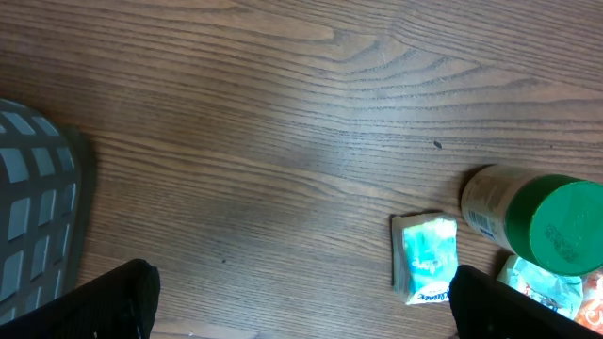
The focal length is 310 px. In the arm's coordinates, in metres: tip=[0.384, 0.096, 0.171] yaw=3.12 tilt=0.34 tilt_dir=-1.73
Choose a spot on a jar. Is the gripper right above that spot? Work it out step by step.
Jar: at (532, 208)
Where the gripper would land: (291, 185)
Offset right in the picture ≈ 0.156 m
Offset up in the picture ≈ -0.002 m
Picture right, in the arm's axes = (cos(yaw), sin(yaw)) = (cos(3.12), sin(3.12)) = (-1.000, 0.022)
Picture up, in the arm's axes = (-sin(yaw), cos(yaw)) = (-0.022, -1.000)
Move = offset right × picture right + offset up × picture up = 0.156 × (-1.000, 0.022) + (-0.002) × (-0.022, -1.000) = (-0.156, 0.005) m
New position = tip + move = (0.384, 0.096) + (-0.156, 0.005) = (0.228, 0.101) m
Length of the move = √((-0.156)² + 0.005²) = 0.156 m
Lined up (within 0.02 m)? 0.156 ≥ 0.02, so no
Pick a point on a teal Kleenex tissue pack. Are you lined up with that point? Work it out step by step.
Teal Kleenex tissue pack: at (424, 234)
Where the gripper would land: (291, 185)
Offset right in the picture ≈ 0.109 m
Offset up in the picture ≈ -0.036 m
Picture right, in the arm's axes = (cos(yaw), sin(yaw)) = (cos(3.12), sin(3.12)) = (-1.000, 0.022)
Picture up, in the arm's axes = (-sin(yaw), cos(yaw)) = (-0.022, -1.000)
Move = offset right × picture right + offset up × picture up = 0.109 × (-1.000, 0.022) + (-0.036) × (-0.022, -1.000) = (-0.108, 0.038) m
New position = tip + move = (0.384, 0.096) + (-0.108, 0.038) = (0.276, 0.134) m
Length of the move = √((-0.108)² + 0.038²) = 0.114 m
Lined up (within 0.02 m)? 0.114 ≥ 0.02, so no
